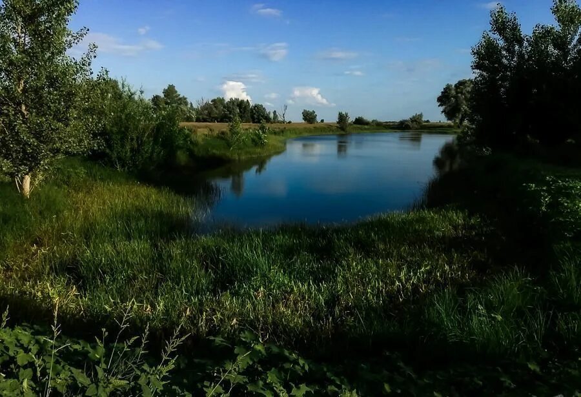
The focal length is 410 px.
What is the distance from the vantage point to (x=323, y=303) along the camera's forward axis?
21.7 ft

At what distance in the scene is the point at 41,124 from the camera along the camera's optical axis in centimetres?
1083

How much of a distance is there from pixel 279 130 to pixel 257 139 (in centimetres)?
3347

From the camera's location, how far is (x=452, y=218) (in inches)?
470

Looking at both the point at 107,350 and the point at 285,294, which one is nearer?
the point at 107,350

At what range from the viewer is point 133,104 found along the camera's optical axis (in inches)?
795

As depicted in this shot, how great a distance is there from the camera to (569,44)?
20609 millimetres

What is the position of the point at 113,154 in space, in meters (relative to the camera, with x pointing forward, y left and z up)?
(18.80, 8.06, 2.00)

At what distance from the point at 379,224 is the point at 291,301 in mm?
5142

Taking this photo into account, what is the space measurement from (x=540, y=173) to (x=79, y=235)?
14.1m

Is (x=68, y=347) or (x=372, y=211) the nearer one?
(x=68, y=347)

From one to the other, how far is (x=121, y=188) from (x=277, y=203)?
6218mm

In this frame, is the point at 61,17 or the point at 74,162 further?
the point at 74,162

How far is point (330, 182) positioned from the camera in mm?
24062

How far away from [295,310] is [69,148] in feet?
28.9

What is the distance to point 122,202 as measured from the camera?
1341 centimetres

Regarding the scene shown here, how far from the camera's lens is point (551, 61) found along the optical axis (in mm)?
20469

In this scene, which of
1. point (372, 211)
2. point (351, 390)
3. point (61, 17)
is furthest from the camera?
point (372, 211)

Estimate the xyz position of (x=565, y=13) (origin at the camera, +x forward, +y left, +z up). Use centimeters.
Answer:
(2073, -1378, 926)

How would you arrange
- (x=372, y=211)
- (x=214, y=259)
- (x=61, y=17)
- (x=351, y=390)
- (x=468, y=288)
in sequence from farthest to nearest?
(x=372, y=211) > (x=61, y=17) > (x=214, y=259) > (x=468, y=288) > (x=351, y=390)

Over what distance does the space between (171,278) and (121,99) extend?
15.2 m

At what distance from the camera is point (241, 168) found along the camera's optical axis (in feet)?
94.5

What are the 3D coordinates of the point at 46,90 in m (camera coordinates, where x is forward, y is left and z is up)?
(11.09, 6.54, 2.91)
